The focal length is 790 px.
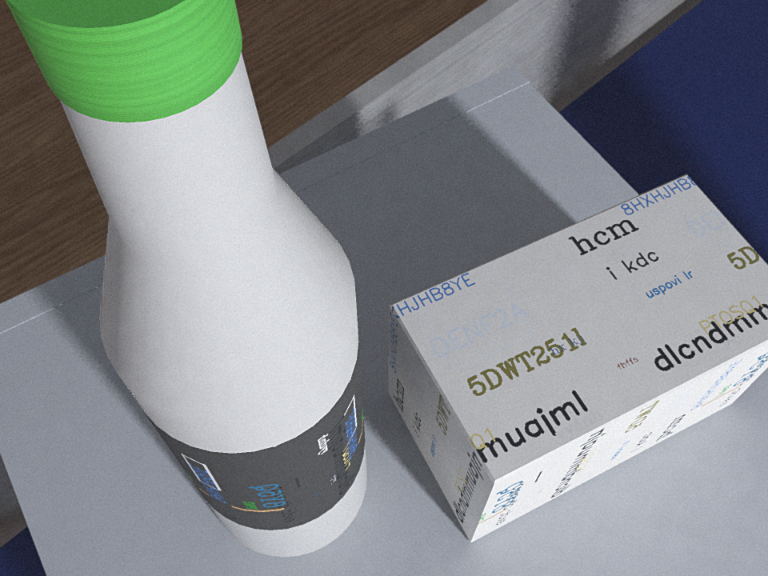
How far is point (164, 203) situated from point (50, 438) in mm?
220

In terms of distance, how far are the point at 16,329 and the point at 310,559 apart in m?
0.162

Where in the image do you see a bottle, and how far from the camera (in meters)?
(212, 266), 0.145 meters

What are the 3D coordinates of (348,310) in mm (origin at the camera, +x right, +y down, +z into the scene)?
(-8, 5, 180)

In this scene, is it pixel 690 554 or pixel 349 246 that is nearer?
pixel 690 554

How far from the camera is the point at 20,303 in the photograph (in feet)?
1.125

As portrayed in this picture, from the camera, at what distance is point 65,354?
1.085ft

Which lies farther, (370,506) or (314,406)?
(370,506)

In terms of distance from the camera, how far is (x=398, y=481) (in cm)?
30.3

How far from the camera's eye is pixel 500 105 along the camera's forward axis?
40.3 centimetres

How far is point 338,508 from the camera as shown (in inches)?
10.45

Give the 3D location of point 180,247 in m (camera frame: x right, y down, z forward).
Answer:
(-0.036, -0.007, 0.139)

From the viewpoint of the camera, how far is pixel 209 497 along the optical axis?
0.240 metres

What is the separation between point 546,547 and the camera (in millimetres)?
290

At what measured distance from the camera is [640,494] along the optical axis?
0.300 m

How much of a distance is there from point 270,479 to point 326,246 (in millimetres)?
72

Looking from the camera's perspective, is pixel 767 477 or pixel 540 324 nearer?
pixel 540 324

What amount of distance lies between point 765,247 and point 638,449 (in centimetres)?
62.3
